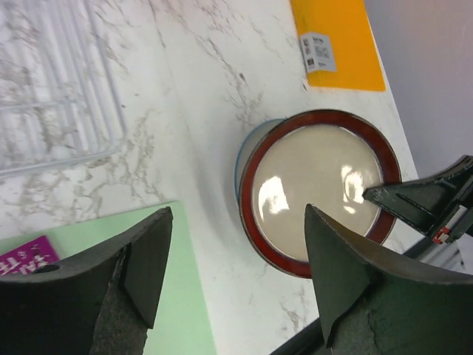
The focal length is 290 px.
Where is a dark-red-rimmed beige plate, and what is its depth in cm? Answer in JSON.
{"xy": [319, 157], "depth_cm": 35.4}
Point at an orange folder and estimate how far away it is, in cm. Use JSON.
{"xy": [341, 21], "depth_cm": 58.5}
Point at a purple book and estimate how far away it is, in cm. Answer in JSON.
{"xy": [35, 254], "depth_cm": 25.2}
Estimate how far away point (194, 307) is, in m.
0.340
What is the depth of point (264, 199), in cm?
33.8
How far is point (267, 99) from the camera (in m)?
0.456
